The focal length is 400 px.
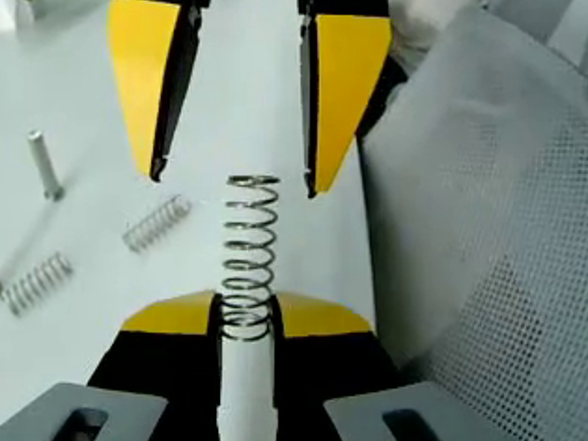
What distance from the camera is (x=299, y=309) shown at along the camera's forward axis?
0.109 m

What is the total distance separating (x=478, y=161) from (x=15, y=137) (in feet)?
1.292

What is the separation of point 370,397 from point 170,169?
272 mm

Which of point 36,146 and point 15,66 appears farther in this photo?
point 15,66

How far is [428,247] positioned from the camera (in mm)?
260

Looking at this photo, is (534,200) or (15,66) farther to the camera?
(15,66)

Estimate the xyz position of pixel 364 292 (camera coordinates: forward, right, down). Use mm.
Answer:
(246, 45, 46)

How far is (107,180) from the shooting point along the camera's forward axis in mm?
287

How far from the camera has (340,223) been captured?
28.6 centimetres

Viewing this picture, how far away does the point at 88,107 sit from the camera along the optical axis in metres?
0.353

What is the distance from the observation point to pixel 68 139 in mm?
314

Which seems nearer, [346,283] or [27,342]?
[27,342]

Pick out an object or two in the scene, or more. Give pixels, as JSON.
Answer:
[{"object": "spring", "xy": [251, 249]}, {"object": "grey mesh chair", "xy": [555, 249]}]

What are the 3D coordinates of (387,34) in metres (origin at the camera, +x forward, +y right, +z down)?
(0.093, 0.026, -0.047)

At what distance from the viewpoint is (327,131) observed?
9.8 cm

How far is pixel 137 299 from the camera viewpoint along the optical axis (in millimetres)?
222

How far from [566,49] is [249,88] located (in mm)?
753

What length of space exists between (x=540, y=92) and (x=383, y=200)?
14.6 centimetres
